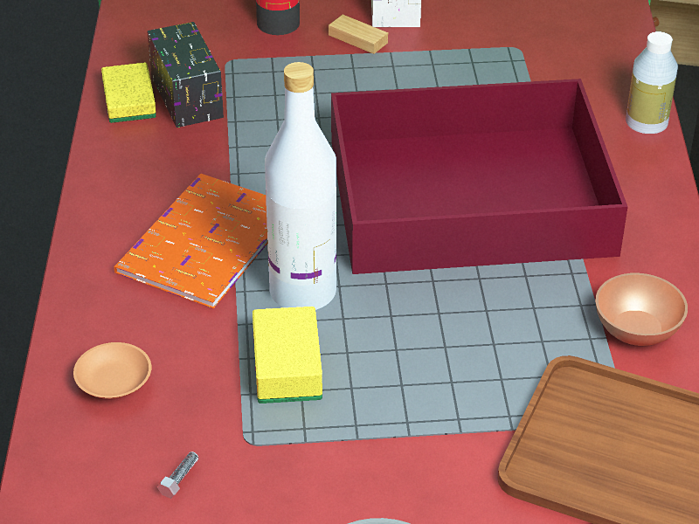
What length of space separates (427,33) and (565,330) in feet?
1.990

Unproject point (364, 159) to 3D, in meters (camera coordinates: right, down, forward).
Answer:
(0.019, -0.128, 2.005)

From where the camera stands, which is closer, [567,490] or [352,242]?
[567,490]

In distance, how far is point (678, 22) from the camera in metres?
3.462

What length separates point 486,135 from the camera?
2.042m

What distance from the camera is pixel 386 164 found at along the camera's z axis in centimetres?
199.7

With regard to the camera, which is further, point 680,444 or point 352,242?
point 352,242

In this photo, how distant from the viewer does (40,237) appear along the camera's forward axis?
2.932m

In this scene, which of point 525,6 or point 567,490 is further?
point 525,6

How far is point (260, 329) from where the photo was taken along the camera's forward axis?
1.723 m

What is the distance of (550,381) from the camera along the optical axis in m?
1.719

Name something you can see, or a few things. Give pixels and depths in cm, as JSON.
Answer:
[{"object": "book", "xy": [201, 242], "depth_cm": 187.5}, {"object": "block", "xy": [358, 34], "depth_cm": 218.6}]

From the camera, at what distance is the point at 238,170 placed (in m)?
1.991

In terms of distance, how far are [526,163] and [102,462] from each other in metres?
0.679

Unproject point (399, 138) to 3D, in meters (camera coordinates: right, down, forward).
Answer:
(0.064, -0.157, 2.037)

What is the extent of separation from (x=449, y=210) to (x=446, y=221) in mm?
123

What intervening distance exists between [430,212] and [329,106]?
0.251m

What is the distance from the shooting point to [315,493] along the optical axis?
160.8cm
